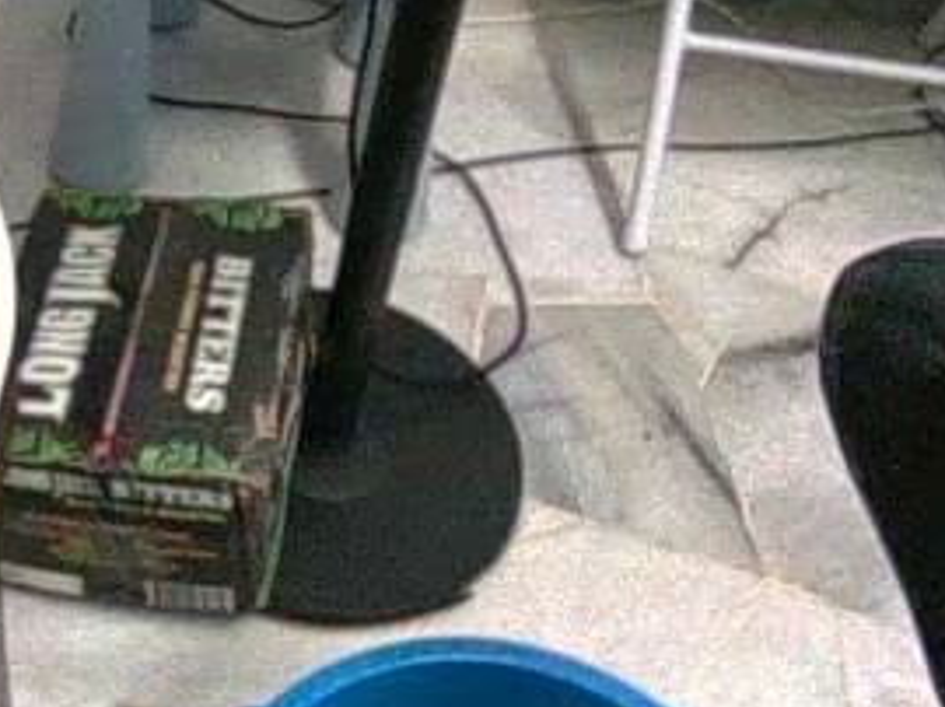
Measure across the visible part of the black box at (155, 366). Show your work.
Actual size ≈ 26.1 cm
Endpoints: (133, 602), (172, 202)
Apparent size = √((172 - 133)² + (602 - 202)²) = 402 px
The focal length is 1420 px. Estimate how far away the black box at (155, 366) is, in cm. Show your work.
Distance = focal length × actual size / apparent size = 1420 × 26.1 / 402 = 92.2 cm
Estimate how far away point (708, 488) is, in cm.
104.6
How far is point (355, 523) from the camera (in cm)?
96.5
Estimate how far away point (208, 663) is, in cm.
89.8
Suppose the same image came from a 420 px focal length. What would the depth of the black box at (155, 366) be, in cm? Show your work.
Distance = focal length × actual size / apparent size = 420 × 26.1 / 402 = 27.3 cm
